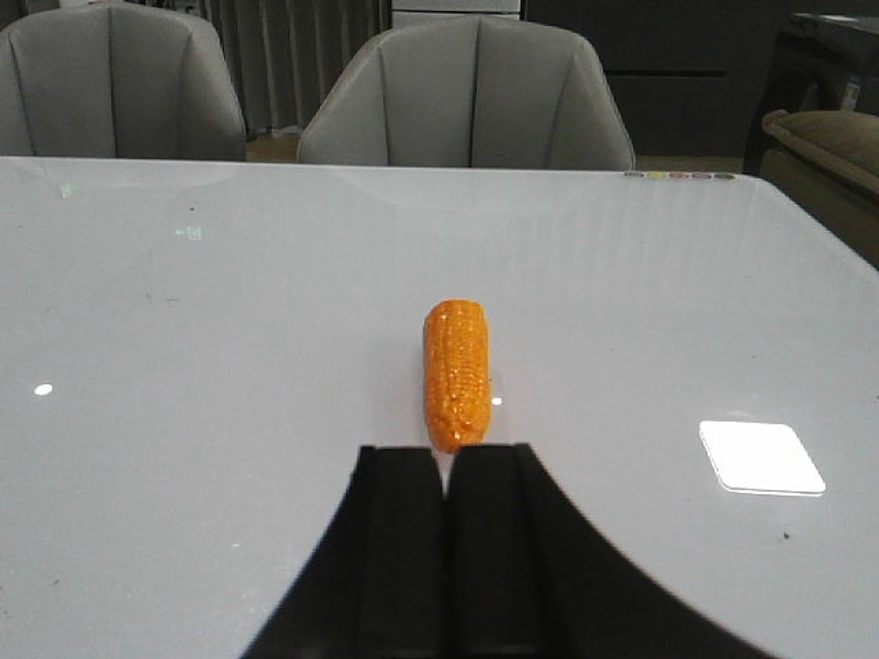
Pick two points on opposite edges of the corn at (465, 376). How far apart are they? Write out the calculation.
Real span ≈ 4.0 cm
Endpoints: (425, 376), (491, 376)
Apparent span = 491 − 425 = 66 px
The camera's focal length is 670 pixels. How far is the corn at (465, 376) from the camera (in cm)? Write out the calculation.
Distance = focal length × real span ÷ apparent span = 670 × 4.0 ÷ 66 = 40.6 cm
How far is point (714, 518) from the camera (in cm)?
35.0
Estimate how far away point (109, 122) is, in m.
1.143
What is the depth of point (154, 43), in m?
1.095
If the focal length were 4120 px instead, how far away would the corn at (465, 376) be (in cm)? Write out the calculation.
Distance = focal length × real span ÷ apparent span = 4120 × 4.0 ÷ 66 = 249.7 cm
